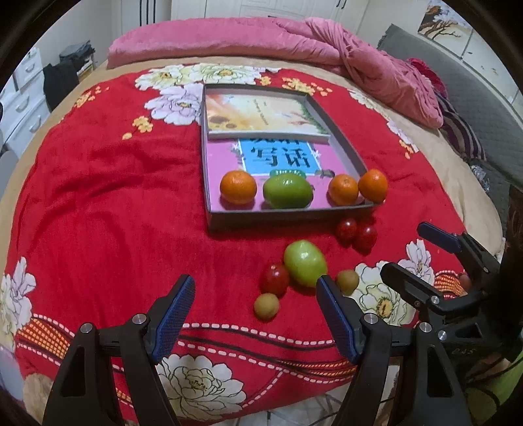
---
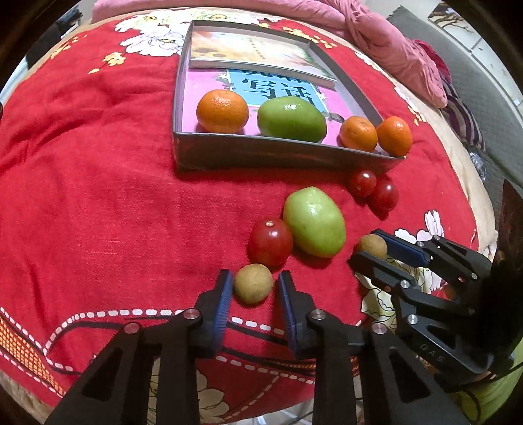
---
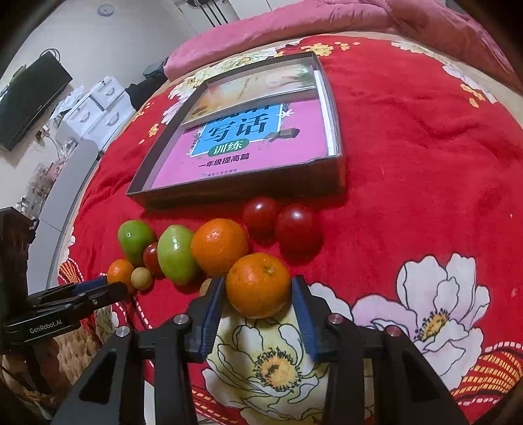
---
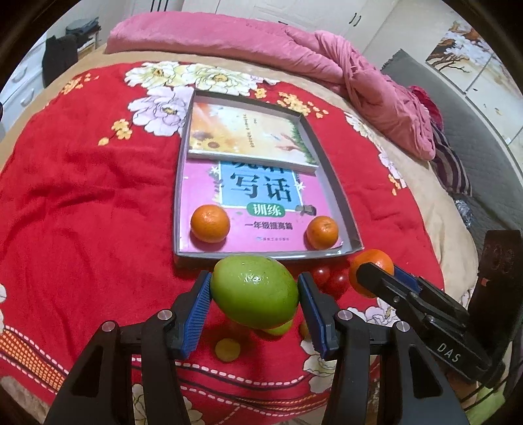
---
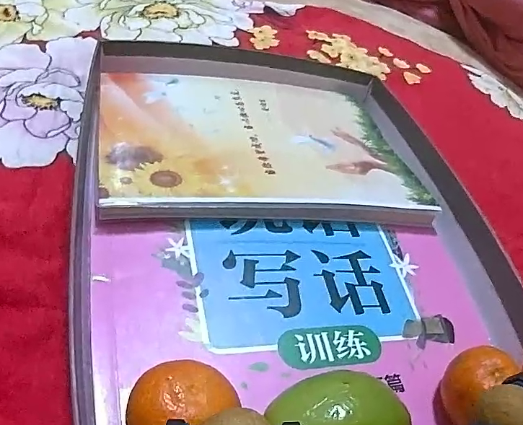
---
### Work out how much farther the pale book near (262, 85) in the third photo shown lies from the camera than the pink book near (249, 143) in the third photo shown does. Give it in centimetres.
5.4 cm

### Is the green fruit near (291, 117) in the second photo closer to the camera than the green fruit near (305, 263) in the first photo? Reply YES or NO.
YES

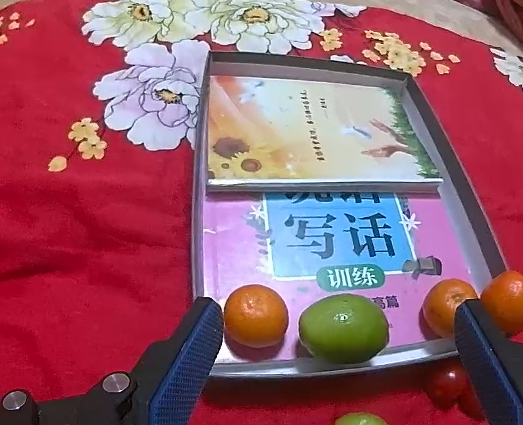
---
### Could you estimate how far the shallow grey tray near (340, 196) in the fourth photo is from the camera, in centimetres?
28.5 cm

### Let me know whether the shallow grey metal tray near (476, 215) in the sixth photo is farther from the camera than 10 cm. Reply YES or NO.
YES

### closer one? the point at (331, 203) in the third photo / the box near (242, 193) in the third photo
the point at (331, 203) in the third photo

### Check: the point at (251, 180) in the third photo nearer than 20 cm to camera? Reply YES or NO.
YES

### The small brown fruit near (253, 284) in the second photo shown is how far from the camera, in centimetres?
11.1 cm

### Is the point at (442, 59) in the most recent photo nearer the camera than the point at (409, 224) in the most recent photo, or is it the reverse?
the point at (409, 224) in the most recent photo

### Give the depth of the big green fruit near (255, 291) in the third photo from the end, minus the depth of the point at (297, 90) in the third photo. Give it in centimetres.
-10.4 cm

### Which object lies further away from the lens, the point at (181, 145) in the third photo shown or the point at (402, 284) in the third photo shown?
the point at (181, 145) in the third photo shown

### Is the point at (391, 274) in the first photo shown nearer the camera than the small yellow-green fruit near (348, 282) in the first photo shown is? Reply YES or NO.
YES

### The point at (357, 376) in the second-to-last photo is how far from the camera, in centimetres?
14.1 cm

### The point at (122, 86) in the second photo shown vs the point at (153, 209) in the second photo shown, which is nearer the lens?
the point at (153, 209) in the second photo shown

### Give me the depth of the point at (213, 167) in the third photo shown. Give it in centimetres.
19.9 cm

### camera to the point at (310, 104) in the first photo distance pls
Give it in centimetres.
36.4 cm

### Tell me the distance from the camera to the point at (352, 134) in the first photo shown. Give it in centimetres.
35.1 cm

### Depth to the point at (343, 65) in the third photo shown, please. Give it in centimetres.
21.8 cm

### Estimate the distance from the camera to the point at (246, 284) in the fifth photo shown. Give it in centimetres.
20.3 cm

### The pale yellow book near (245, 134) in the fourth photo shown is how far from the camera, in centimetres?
29.9 cm

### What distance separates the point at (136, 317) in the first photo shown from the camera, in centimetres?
7.1 cm

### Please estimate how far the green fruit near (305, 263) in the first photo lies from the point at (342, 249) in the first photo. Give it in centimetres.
7.4 cm

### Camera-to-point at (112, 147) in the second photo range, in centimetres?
11.9 cm

